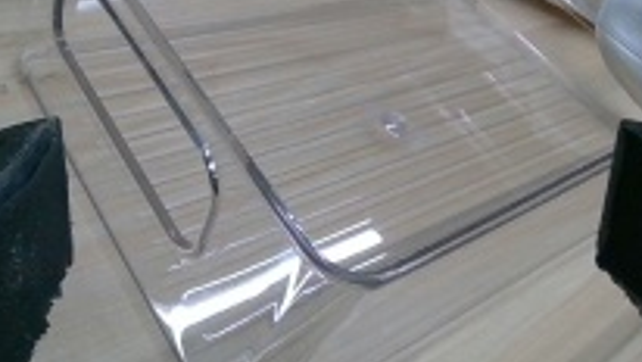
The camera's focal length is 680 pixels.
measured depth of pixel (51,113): 22.2 centimeters
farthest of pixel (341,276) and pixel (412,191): pixel (412,191)
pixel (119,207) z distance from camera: 21.0 centimeters
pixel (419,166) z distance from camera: 27.5 centimeters
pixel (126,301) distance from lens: 19.1 centimeters
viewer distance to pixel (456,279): 24.3 centimeters
